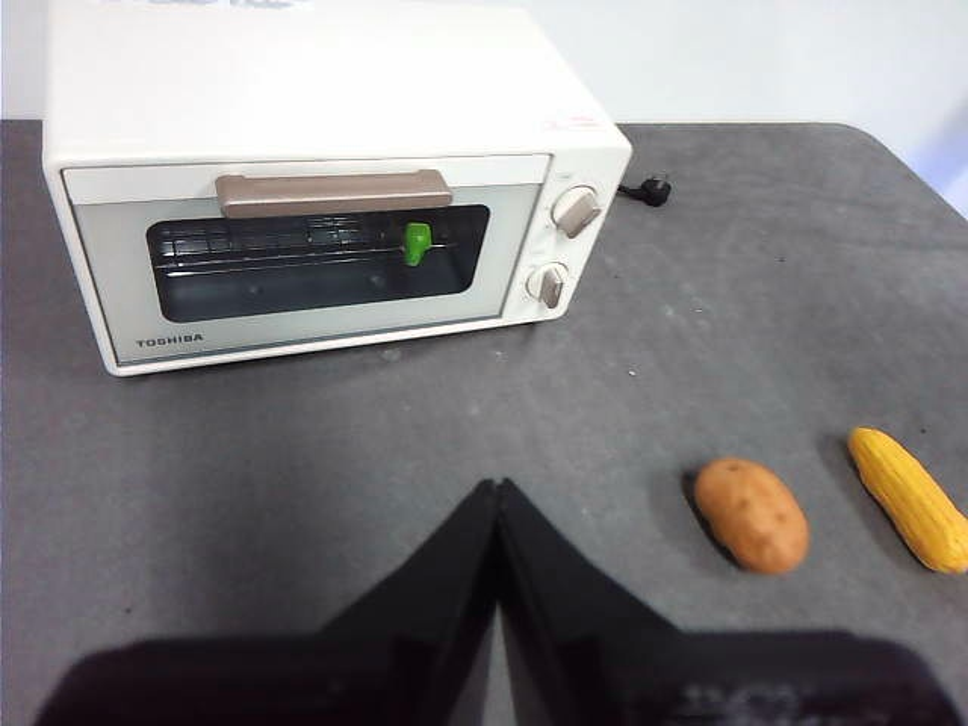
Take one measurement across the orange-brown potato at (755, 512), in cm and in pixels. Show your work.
Real size ≈ 6.2 cm
Edges: (717, 539), (788, 491)
Size in pixels = √((788 − 717)² + (539 − 491)²) = 86 px
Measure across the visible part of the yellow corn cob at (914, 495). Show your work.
Real size ≈ 4.5 cm
Edges: (889, 517), (934, 480)
Size in pixels = √((934 − 889)² + (517 − 480)²) = 58 px
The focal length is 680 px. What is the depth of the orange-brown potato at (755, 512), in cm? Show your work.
Depth = focal length × real size / size in pixels = 680 × 6.2 / 86 = 49.0 cm
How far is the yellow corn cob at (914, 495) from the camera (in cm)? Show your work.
Depth = focal length × real size / size in pixels = 680 × 4.5 / 58 = 52.8 cm
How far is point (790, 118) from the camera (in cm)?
104.6
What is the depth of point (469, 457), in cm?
53.0
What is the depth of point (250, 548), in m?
0.449
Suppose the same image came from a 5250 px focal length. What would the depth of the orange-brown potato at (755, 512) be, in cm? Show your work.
Depth = focal length × real size / size in pixels = 5250 × 6.2 / 86 = 378.5 cm
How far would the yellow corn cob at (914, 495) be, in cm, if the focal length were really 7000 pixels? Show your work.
Depth = focal length × real size / size in pixels = 7000 × 4.5 / 58 = 543.1 cm
